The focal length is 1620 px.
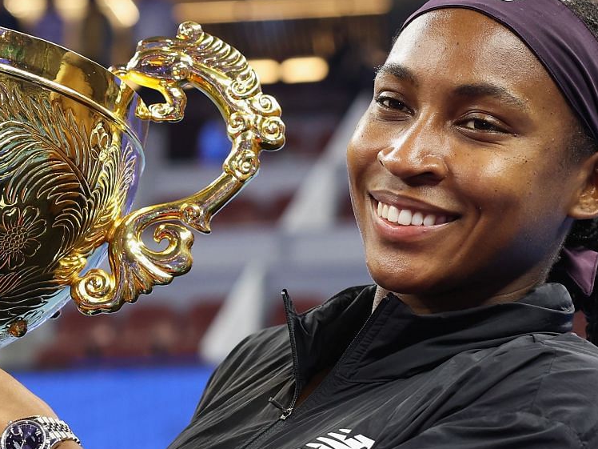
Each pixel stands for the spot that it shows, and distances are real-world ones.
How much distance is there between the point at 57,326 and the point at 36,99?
4.16m

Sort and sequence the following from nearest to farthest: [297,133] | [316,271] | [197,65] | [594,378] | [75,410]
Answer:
1. [594,378]
2. [197,65]
3. [75,410]
4. [316,271]
5. [297,133]

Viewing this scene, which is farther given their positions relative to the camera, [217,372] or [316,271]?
[316,271]

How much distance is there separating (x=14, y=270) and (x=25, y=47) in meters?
0.15

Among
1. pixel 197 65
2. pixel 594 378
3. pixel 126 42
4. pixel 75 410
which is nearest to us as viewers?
pixel 594 378

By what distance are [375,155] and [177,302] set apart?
4479 mm

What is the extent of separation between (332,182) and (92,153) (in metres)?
4.87

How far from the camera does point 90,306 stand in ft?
3.72

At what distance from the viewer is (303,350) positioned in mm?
1068

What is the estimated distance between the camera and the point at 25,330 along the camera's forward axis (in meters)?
1.17

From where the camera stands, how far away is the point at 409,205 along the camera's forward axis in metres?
1.00

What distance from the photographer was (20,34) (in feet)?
3.39

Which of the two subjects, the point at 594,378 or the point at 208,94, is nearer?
the point at 594,378

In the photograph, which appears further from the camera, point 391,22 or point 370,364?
point 391,22

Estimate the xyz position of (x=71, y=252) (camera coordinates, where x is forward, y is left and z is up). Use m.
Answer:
(1.13, 0.16, -0.02)

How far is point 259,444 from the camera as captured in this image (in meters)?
1.03

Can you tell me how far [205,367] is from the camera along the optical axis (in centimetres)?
377

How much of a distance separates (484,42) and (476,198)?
0.10m

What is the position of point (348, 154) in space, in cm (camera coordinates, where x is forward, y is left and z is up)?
(107, -3, 5)

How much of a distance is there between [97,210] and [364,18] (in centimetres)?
1019

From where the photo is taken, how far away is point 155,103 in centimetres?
117

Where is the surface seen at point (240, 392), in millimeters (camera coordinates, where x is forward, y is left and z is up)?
(1150, 42, -120)

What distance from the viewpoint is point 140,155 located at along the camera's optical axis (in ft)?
3.96
